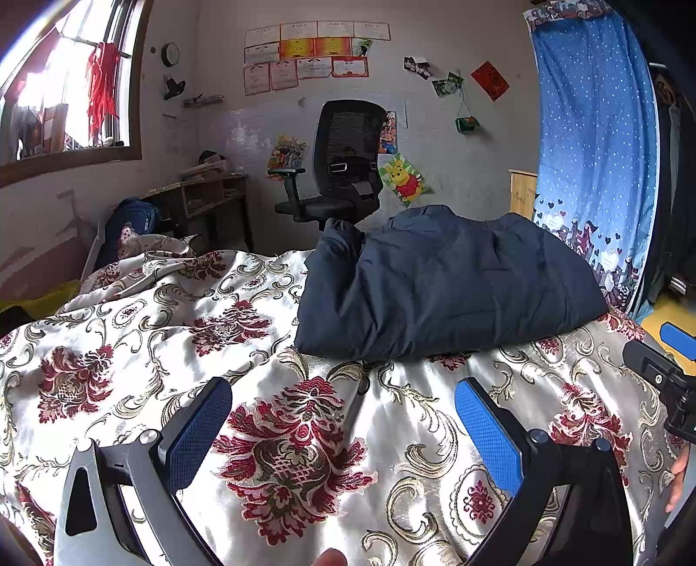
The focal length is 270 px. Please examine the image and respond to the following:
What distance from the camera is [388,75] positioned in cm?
151.1

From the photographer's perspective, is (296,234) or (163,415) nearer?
(163,415)

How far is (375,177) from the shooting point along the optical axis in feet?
4.189

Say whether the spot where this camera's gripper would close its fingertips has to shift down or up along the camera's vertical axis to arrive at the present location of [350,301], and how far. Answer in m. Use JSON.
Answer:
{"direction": "up", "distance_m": 0.037}

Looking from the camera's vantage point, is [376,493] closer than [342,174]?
Yes

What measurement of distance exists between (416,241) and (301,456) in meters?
0.321

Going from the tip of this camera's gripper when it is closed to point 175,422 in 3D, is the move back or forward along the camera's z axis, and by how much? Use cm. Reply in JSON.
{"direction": "back", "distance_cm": 6.2}

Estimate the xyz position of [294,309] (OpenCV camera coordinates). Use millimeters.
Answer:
(-93, 13, 488)

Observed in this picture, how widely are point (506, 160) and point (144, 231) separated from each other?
266.6 cm

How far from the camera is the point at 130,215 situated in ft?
2.339

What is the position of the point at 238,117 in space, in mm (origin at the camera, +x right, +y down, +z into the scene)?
(-813, -1415, 1572)

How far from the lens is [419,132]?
5.750ft

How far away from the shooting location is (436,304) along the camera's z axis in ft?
1.027

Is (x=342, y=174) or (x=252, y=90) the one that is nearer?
(x=342, y=174)

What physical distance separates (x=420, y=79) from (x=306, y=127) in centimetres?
103.7

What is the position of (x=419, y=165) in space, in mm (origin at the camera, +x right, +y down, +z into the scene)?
(602, -1094, 1882)

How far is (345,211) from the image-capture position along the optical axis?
119.7 cm

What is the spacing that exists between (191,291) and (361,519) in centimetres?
54.3

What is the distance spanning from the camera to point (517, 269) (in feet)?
1.097

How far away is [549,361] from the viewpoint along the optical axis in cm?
31.4

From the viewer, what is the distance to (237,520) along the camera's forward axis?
0.135 meters

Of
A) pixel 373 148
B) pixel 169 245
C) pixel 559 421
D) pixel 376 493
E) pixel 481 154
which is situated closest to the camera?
pixel 376 493

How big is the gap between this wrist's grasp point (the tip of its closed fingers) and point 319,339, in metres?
0.175

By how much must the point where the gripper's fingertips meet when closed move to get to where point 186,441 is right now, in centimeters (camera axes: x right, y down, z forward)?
(-5.0, 0.9, -6.5)

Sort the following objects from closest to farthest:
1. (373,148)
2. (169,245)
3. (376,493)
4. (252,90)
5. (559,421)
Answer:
(376,493) → (559,421) → (169,245) → (373,148) → (252,90)

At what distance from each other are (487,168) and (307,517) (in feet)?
8.353

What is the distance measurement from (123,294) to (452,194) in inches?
89.70
